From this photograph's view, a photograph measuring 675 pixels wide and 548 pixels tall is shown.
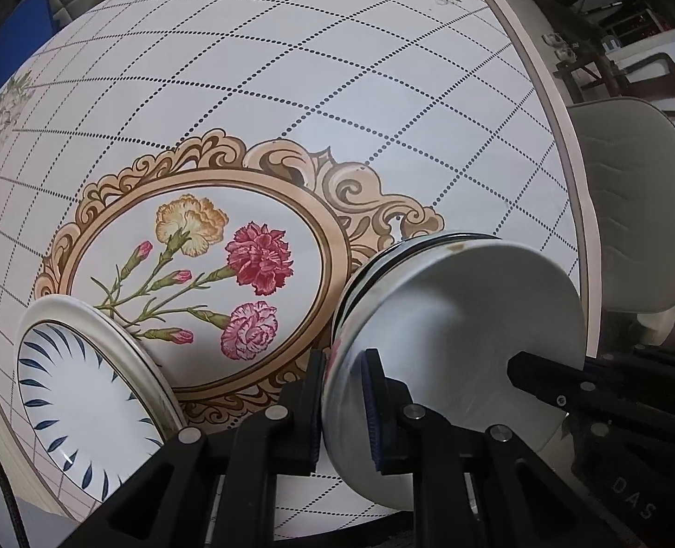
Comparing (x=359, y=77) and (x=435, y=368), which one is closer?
(x=435, y=368)

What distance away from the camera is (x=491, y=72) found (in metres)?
0.20

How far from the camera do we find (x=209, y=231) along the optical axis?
17.1cm

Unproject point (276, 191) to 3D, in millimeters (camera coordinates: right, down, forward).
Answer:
(-39, -54, 176)

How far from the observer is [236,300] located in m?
0.18

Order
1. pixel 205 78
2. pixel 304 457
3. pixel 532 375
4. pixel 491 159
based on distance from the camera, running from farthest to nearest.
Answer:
pixel 491 159
pixel 205 78
pixel 532 375
pixel 304 457

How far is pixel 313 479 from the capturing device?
0.649 feet

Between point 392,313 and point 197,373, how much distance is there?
14.5cm

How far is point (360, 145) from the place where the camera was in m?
0.18

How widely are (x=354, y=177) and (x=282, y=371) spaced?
0.466 feet

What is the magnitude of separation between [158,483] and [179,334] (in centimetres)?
14.5

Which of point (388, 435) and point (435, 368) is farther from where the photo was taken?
point (435, 368)

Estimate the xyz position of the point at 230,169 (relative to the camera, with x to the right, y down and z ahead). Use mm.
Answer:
(-71, -70, 170)

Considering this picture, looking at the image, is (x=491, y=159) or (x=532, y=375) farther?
(x=491, y=159)

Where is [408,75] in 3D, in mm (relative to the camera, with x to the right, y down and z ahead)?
(56, -161, 184)

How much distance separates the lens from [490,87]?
0.20 meters

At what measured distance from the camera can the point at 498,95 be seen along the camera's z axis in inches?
7.80

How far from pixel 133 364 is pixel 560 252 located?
0.36 metres

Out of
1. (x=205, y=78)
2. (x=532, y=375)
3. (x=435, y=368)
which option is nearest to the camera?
(x=532, y=375)

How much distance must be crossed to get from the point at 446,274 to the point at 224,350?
0.486 feet

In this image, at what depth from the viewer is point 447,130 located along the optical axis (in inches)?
7.58

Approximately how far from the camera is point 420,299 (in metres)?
0.12

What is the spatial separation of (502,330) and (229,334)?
6.47 inches
